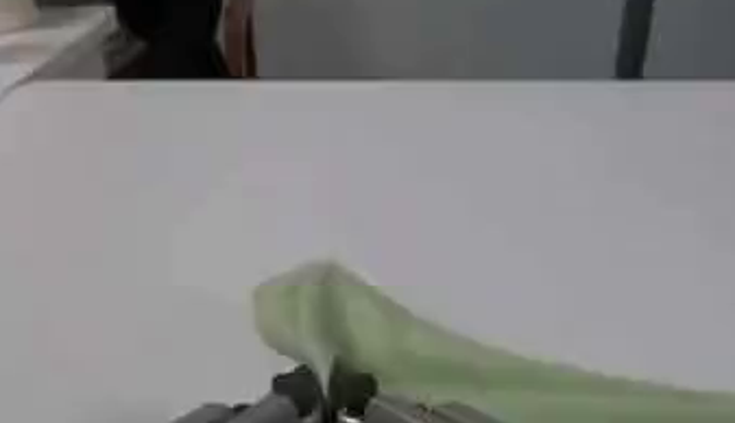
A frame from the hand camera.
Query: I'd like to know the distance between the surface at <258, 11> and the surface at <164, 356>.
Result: I'd say 1681 millimeters.
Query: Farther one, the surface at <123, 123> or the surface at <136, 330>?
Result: The farther one is the surface at <123, 123>.
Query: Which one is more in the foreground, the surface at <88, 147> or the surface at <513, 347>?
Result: It looks like the surface at <513, 347> is nearer.
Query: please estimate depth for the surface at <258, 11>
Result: Close to 1878 millimeters.
